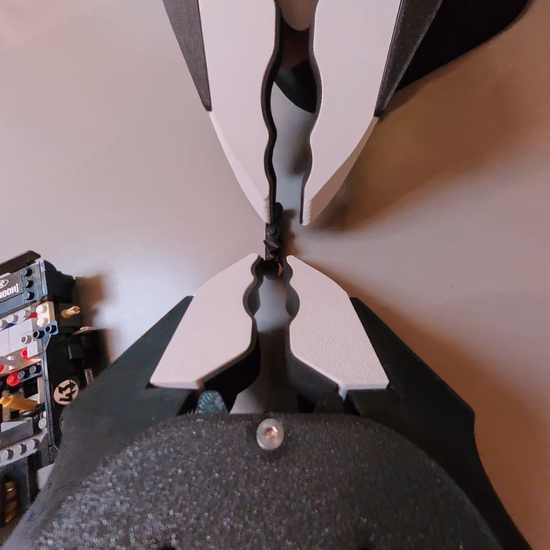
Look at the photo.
Question: Let me know the depth of the surface at (415, 349). Give it in mm.
Answer: 126

Question: the depth at the surface at (68, 76) in mm?
Answer: 224

Question: Which is closest to the camera between the surface at (298, 229) and the surface at (155, 325)?
Answer: surface at (155, 325)

Question: the surface at (235, 77) or the surface at (509, 317) nearer to camera
Answer: surface at (235, 77)

Question: Can you tell how far the surface at (30, 428) is from the camera in mm?
Answer: 121

